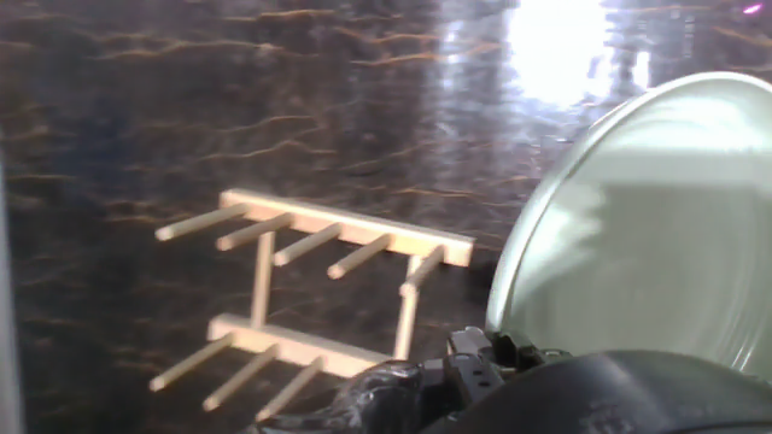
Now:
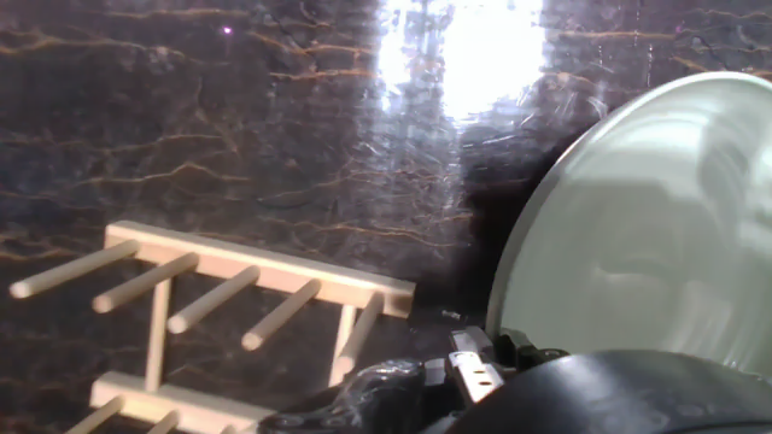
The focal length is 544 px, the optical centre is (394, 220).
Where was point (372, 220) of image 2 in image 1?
[436, 183]
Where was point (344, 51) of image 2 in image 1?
[413, 38]
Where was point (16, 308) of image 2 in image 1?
[153, 260]
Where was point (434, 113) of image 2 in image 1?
[491, 88]
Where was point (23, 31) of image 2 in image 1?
[160, 37]
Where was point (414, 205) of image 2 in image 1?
[473, 170]
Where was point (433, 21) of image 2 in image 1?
[490, 7]
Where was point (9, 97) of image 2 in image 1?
[148, 89]
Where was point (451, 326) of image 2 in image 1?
hidden
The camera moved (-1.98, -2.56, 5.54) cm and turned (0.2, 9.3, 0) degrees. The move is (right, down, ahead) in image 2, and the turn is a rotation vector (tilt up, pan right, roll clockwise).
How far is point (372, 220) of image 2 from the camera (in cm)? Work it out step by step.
Match in image 1: (436, 183)
Lens distortion: small
With the camera's turn undone = (436, 183) rotated by (-0.2, -9.3, 0) degrees = (348, 185)
Disparity in y = 185 − 220 = -35 px
Pixels from centre = 185 − 220 = -35 px
Depth = (focal length × move down − pixels from centre × move ahead) ÷ disparity = (544 × (-2.56) − (-35) × 5.54) ÷ (-35) = (-1392.64 − (-193.9)) ÷ (-35) = -1198.74 ÷ (-35) = 34.2 cm
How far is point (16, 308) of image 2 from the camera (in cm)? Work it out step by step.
Match in image 1: (153, 260)
Lens distortion: small
With the camera's turn undone = (153, 260) rotated by (-0.2, -9.3, 0) degrees = (38, 266)
Disparity in y = 266 − 308 = -42 px
Pixels from centre = 266 − 220 = 46 px
Depth = (focal length × move down − pixels from centre × move ahead) ÷ disparity = (544 × (-2.56) − 46 × 5.54) ÷ (-42) = (-1392.64 − 254.84) ÷ (-42) = -1647.48 ÷ (-42) = 39.2 cm
